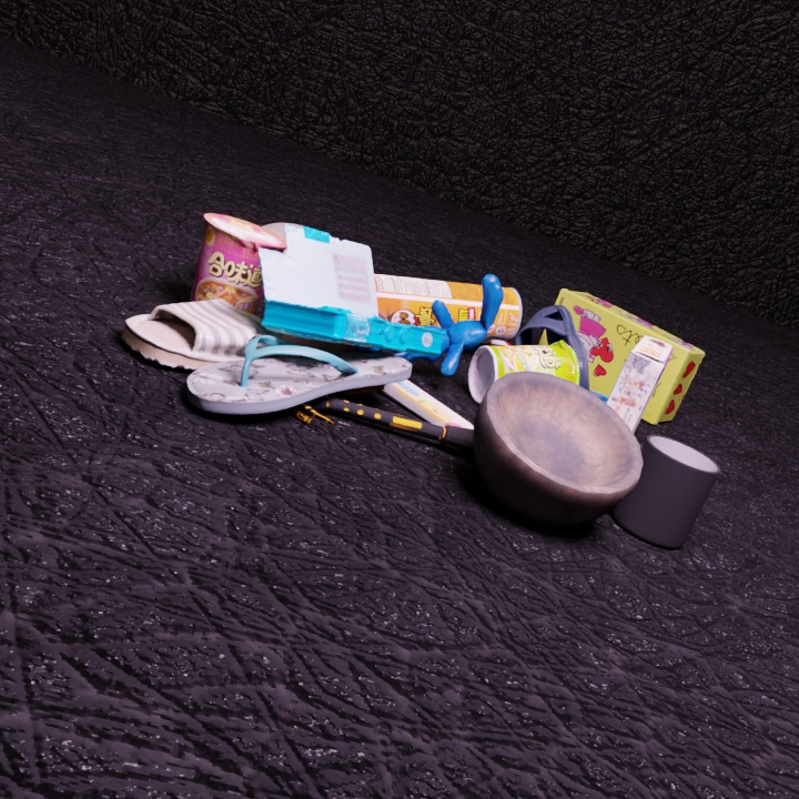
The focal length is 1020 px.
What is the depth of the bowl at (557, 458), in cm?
95.8
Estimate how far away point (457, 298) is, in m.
1.325
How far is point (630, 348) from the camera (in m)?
1.456
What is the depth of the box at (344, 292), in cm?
107.4
